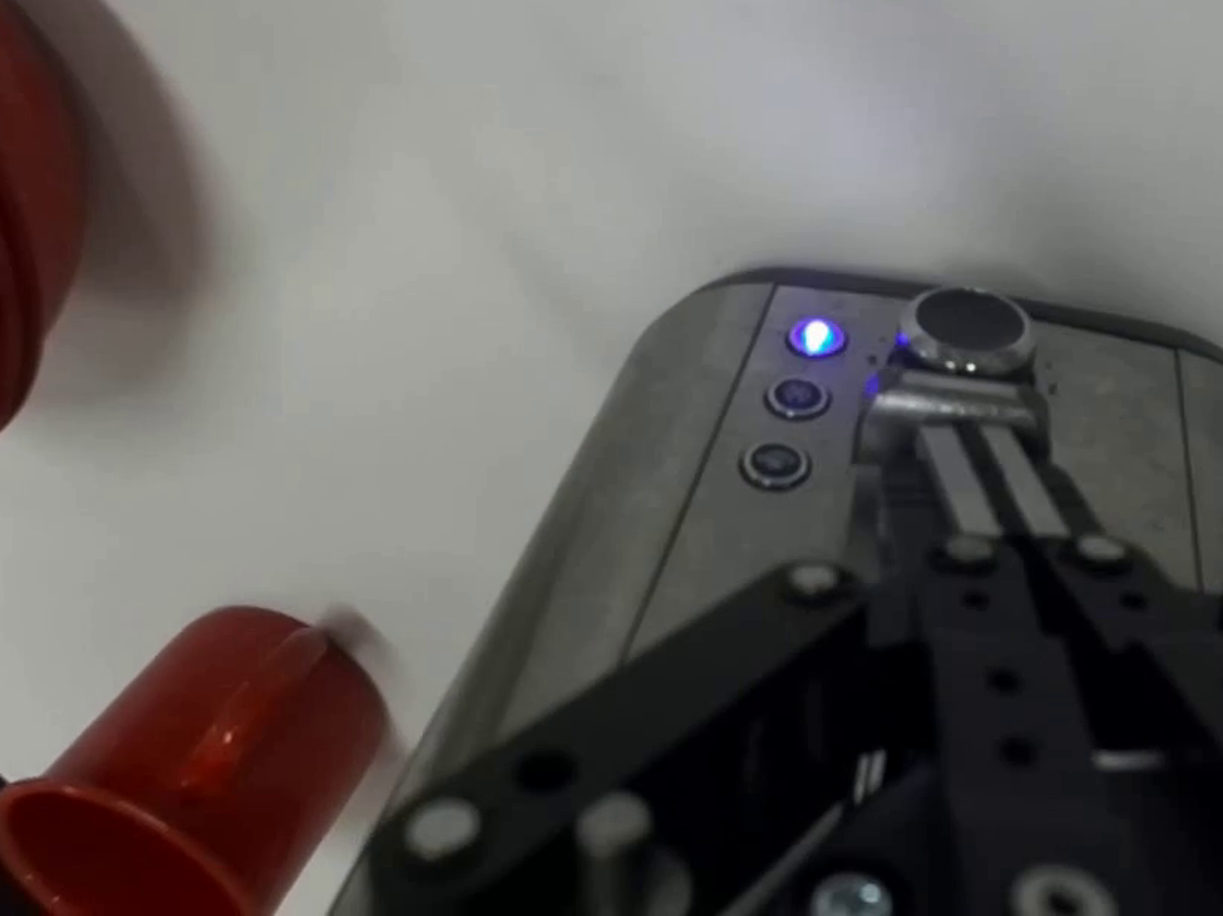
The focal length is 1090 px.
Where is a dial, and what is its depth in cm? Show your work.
Pixel: (966, 324)
Edge pixels: (901, 328), (1030, 336)
Span in the image = sqrt((1030 - 901)^2 + (336 - 328)^2) = 129 px
Physical span ≈ 2.2 cm
Distance = focal length * physical span / span in the image = 1090 * 2.2 / 129 = 18.6 cm
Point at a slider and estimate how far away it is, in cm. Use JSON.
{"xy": [952, 403], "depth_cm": 17.4}
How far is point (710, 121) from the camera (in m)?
0.241
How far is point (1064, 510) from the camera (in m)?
0.147
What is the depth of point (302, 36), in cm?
25.6
